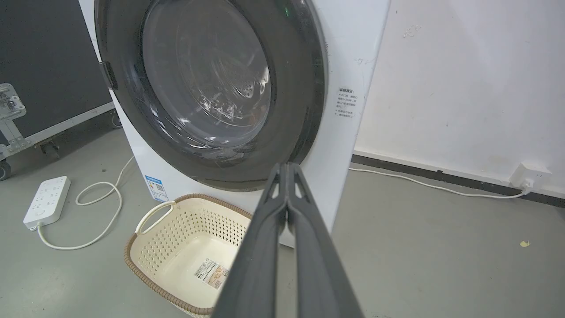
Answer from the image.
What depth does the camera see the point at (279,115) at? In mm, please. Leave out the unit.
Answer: 370
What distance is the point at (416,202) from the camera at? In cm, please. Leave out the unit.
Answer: 81.1
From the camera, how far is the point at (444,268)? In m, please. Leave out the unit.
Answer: 0.602
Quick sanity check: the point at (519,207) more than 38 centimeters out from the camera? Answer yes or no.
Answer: yes
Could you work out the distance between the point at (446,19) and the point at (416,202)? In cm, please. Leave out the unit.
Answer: 61.8
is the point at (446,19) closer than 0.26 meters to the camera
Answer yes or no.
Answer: no
